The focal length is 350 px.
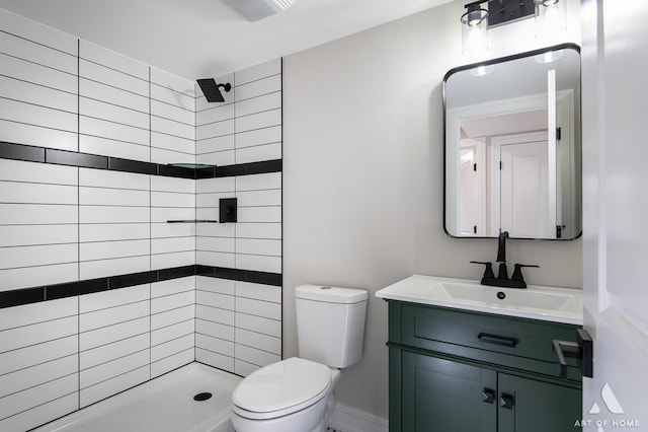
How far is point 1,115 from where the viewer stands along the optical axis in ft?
6.02

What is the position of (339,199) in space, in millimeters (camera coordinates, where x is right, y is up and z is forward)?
(95, 101, 2137)

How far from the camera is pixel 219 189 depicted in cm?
268

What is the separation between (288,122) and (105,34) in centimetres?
119

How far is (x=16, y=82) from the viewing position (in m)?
1.89

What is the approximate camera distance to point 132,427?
2.06 meters

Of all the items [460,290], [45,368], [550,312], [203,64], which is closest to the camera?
[550,312]

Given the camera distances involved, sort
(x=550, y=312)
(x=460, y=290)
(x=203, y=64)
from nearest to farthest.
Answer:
1. (x=550, y=312)
2. (x=460, y=290)
3. (x=203, y=64)

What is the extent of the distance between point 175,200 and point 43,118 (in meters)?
0.94

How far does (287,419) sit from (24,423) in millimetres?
1553

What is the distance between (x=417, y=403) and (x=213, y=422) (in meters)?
1.28

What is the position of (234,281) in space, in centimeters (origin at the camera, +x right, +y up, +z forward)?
(-66, -48, 259)

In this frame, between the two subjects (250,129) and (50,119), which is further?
(250,129)

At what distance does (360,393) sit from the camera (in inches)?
80.7

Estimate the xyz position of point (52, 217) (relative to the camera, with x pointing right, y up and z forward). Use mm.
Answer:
(-1555, -9, 2014)

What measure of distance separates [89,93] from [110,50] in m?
0.35

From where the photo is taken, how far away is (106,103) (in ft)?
7.46

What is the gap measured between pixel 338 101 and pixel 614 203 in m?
1.82

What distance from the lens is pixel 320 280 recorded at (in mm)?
2211

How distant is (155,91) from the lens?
256 cm

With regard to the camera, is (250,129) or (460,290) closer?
(460,290)

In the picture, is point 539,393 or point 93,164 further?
point 93,164

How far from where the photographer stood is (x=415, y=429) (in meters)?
1.44
